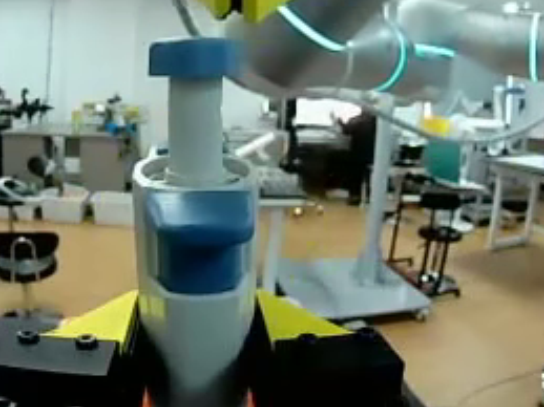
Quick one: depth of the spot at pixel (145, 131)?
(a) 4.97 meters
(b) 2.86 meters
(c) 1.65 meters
(a)

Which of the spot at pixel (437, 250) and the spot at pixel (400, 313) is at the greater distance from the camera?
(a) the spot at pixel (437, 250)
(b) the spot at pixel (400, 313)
(a)

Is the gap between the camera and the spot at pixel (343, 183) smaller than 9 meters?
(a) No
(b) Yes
(b)

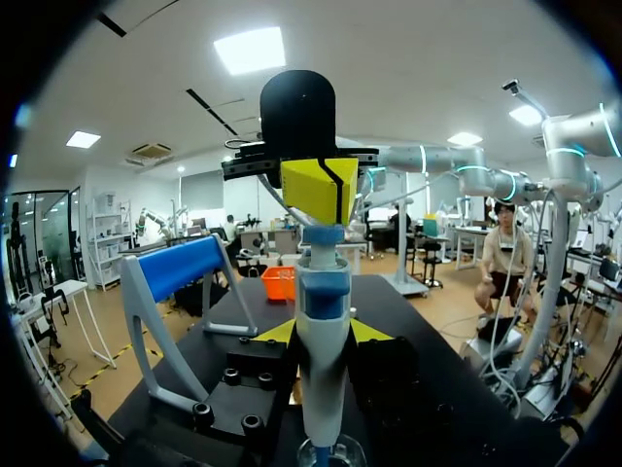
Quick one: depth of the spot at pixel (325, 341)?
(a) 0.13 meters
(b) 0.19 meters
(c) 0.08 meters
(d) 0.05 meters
(c)

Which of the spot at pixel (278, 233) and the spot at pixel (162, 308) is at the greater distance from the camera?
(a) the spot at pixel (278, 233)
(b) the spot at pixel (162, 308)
(a)

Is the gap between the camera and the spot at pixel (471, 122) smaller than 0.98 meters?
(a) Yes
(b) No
(b)

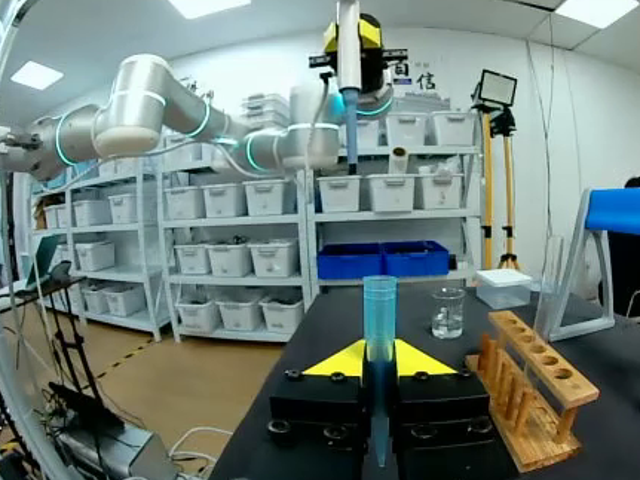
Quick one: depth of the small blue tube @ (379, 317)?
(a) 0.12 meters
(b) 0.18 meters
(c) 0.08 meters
(a)

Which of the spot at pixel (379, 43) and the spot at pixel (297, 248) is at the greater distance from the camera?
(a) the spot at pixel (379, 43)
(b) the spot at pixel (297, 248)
(b)

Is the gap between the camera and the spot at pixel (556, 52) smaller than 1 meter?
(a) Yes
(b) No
(b)

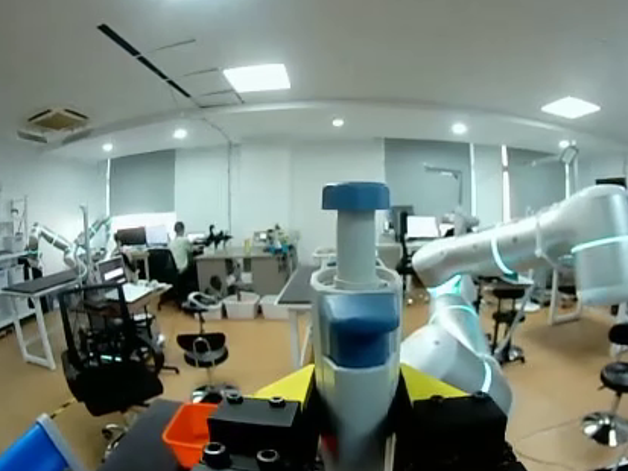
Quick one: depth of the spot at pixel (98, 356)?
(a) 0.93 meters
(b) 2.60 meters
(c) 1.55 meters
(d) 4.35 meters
(c)

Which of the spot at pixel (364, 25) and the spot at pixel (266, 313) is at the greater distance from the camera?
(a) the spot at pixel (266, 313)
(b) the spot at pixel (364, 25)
(a)

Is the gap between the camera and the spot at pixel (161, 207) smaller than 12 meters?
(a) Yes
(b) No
(a)

